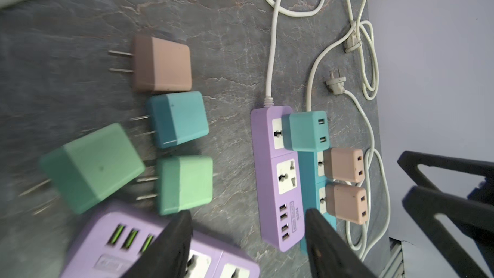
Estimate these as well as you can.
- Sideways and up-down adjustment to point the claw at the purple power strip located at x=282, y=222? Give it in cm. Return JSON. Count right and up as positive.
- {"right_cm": 4.6, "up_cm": -11.3}
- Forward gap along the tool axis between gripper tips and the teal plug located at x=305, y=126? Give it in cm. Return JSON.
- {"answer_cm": 11.2}
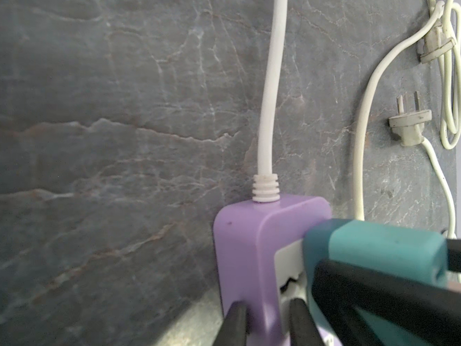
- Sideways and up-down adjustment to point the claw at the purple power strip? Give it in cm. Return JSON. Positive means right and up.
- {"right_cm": -0.2, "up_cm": 3.4}
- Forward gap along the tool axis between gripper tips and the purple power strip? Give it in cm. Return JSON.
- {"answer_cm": 0.9}
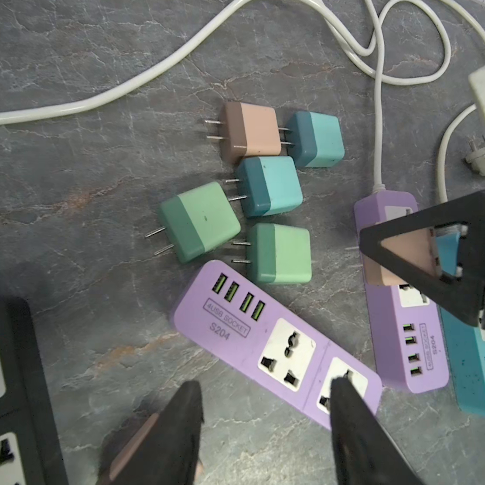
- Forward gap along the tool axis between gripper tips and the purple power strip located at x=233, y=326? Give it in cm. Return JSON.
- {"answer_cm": 8.3}
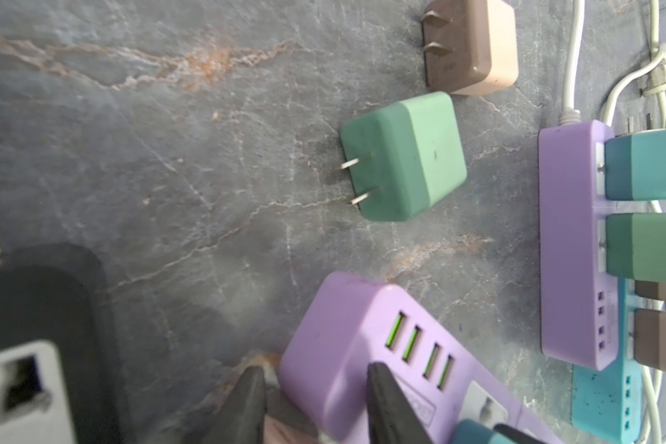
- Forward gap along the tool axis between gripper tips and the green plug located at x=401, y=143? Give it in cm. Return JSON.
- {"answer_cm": 4.9}
